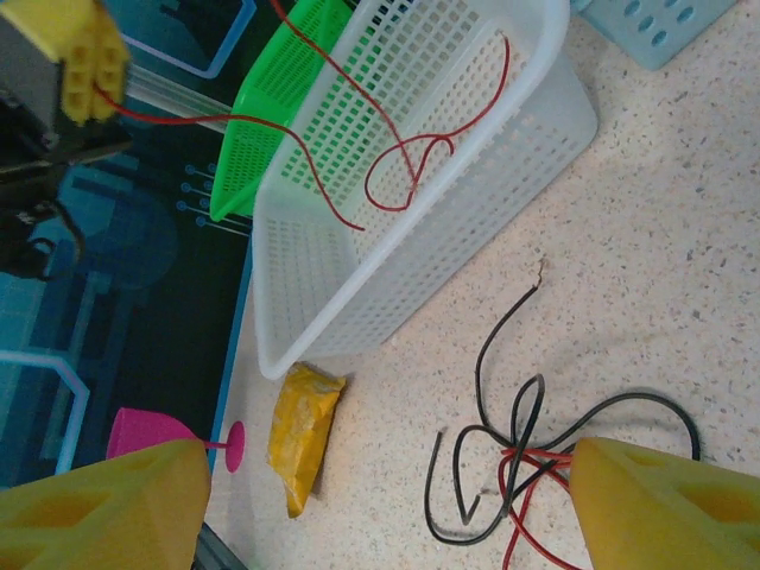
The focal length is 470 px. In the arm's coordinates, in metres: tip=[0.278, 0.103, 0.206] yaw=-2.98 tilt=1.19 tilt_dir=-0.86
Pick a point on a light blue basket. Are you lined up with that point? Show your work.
Light blue basket: pixel (650, 30)
Where the gripper would land if it went straight down: (755, 488)
Error right in the picture ≈ 0.035 m (as if seen from straight overhead; perspective puts the point's pixel left of the landing spot)
Error up in the picture ≈ 0.227 m
Picture right, in the arm's axes = (cos(yaw), sin(yaw)) = (cos(-2.98), sin(-2.98)) = (-0.987, -0.161)
Picture up, in the arm's axes = (-sin(yaw), cos(yaw)) = (0.161, -0.987)
Move = error right × picture right + error up × picture up = 0.035 × (-0.987, -0.161) + 0.227 × (0.161, -0.987) = (0.002, -0.230) m
Goal = tip + move = (0.278, 0.103) + (0.002, -0.230) = (0.280, -0.127) m
Distance to move = √(0.002² + (-0.230)²) = 0.230 m
Lined up (within 0.02 m)? 0.230 ≥ 0.02, so no
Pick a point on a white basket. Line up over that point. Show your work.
White basket: pixel (518, 147)
Where the gripper would land if it went straight down: (755, 488)
Error right in the picture ≈ -0.038 m
Error up in the picture ≈ 0.181 m
Picture right, in the arm's axes = (cos(yaw), sin(yaw)) = (cos(-2.98), sin(-2.98)) = (-0.987, -0.161)
Picture up, in the arm's axes = (-sin(yaw), cos(yaw)) = (0.161, -0.987)
Move = error right × picture right + error up × picture up = -0.038 × (-0.987, -0.161) + 0.181 × (0.161, -0.987) = (0.067, -0.173) m
Goal = tip + move = (0.278, 0.103) + (0.067, -0.173) = (0.345, -0.070) m
Distance to move = √(0.067² + (-0.173)²) = 0.186 m
Already lined up (within 0.02 m)? 0.186 ≥ 0.02, so no
